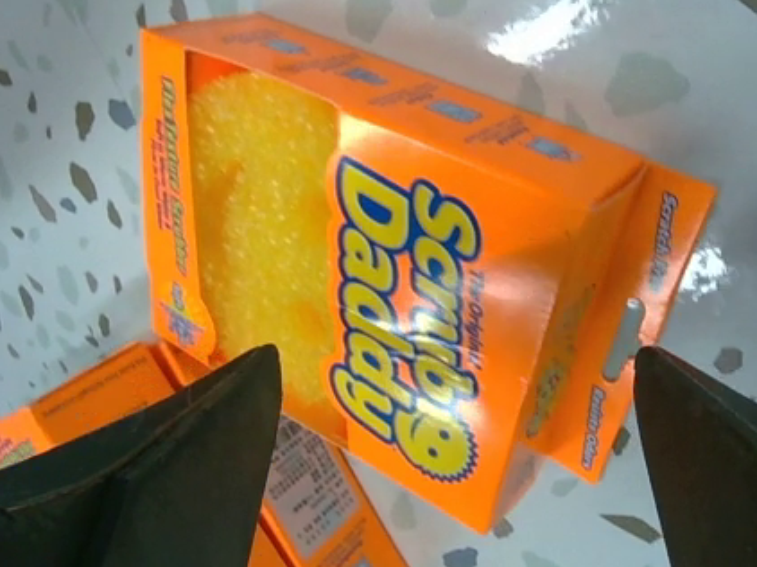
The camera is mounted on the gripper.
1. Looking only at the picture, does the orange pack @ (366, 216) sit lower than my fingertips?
no
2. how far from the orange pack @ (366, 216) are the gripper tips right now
45 millimeters
